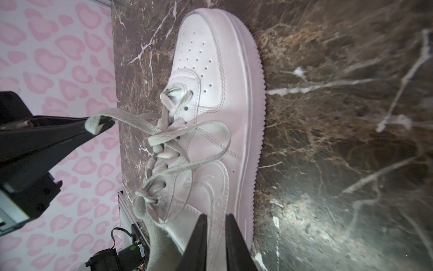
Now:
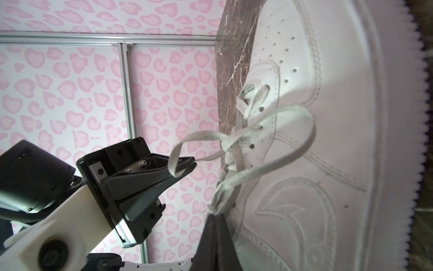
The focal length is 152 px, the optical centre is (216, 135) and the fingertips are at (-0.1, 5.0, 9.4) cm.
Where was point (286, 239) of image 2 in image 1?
[203, 198]
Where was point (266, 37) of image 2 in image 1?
[189, 49]
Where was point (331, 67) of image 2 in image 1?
[230, 89]
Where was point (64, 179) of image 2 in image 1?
out of view
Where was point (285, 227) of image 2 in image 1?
[202, 191]
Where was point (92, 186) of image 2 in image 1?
out of view
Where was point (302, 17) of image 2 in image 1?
[216, 48]
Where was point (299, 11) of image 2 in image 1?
[215, 43]
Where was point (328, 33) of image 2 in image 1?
[229, 66]
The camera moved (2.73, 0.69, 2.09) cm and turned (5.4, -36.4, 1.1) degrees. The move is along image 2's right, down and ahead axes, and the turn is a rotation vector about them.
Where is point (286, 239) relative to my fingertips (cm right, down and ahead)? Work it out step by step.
In image 1: (203, 198)
Lens distortion: small
Without the rotation = (203, 198) rotated by (-5.4, 36.4, -1.1) degrees = (313, 228)
Parallax in x = 313 − 286 = 27 px
Pixels from centre = 313 − 216 = 97 px
Depth = (focal length × move right − pixels from centre × move ahead) / parallax = (152 × 2.73 − 97 × 2.09) / 27 = (414.96 − 202.73) / 27 = 212.23 / 27 = 7.9 cm
Right of the camera ≈ 3.7 cm
Down from the camera ≈ 5.0 cm
Offset = (right, down, depth) − fingertips = (3.7, 5.0, 7.9) − (-0.1, 5.0, 9.4) = (3.8, 0.0, -1.5) cm
Between the fingers? maybe
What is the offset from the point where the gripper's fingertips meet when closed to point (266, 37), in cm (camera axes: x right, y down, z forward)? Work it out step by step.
In image 1: (189, 49)
Lens distortion: small
Without the rotation = (189, 49) rotated by (-5.4, 36.4, -1.1) degrees = (288, 60)
Parallax in y = 60 − 37 = 23 px
Pixels from centre = 60 − 135 = -75 px
Depth = (focal length × move down − pixels from centre × move ahead) / parallax = (152 × 0.69 − (-75) × 2.09) / 23 = (104.88 − (-156.75)) / 23 = 261.63 / 23 = 11.4 cm
Right of the camera ≈ 3.8 cm
Down from the camera ≈ -6.9 cm
Offset = (right, down, depth) − fingertips = (3.8, -6.9, 11.4) − (-0.1, 5.0, 9.4) = (3.9, -11.9, 2.0) cm
Between the fingers? no
